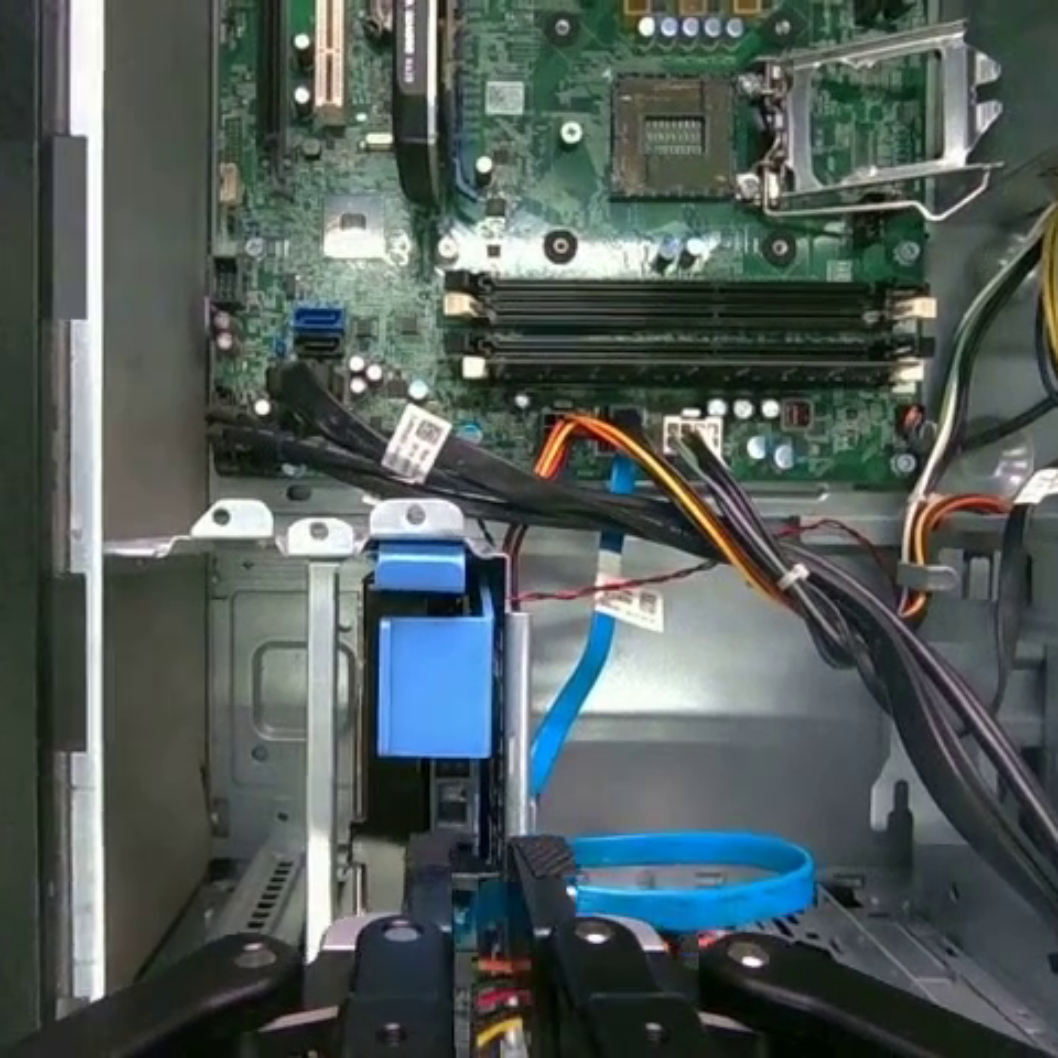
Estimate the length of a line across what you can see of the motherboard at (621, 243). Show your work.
Real size ≈ 24.4 cm
Endpoints: (214, 243), (924, 243)
Size in pixels = 924 - 214 = 710 px
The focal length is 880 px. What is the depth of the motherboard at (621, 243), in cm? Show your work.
Depth = focal length * real size / size in pixels = 880 * 24.4 / 710 = 30.2 cm
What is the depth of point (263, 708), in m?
0.320
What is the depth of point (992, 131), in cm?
27.1
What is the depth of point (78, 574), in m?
0.154
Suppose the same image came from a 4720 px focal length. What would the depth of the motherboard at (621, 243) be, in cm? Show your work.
Depth = focal length * real size / size in pixels = 4720 * 24.4 / 710 = 162.2 cm
